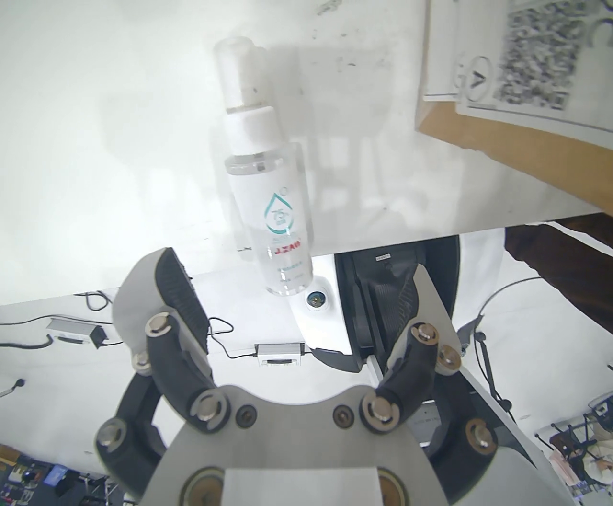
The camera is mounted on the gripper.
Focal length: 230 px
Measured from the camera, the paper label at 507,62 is 2.5 inches away.
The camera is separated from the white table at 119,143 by 5.4 inches.
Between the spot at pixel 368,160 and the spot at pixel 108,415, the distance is 103.2 inches.
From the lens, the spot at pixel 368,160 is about 5.8 inches away.
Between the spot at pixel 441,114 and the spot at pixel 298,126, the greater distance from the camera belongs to the spot at pixel 298,126.
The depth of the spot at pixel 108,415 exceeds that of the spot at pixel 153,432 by 65.1 inches.
